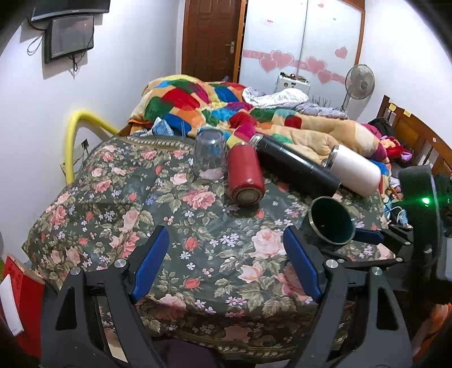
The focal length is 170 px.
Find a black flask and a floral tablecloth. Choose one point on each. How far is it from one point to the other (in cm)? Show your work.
Black flask: pixel (294, 166), depth ~ 31.3 cm
Floral tablecloth: pixel (198, 226), depth ~ 27.0 cm
Gap in the image plane ~ 20.2 cm
Depth gap = 31.3 - 27.0 = 4.3 cm
Straight-line distance = sqrt(gap in the image plane**2 + depth gap**2) = sqrt(20.2**2 + 4.3**2) = 20.7 cm
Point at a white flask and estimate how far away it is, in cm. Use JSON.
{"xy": [354, 170], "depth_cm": 30.3}
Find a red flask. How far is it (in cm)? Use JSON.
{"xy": [245, 175], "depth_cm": 27.6}
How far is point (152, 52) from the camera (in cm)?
152.7
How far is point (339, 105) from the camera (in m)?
1.798
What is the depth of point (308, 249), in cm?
8.2
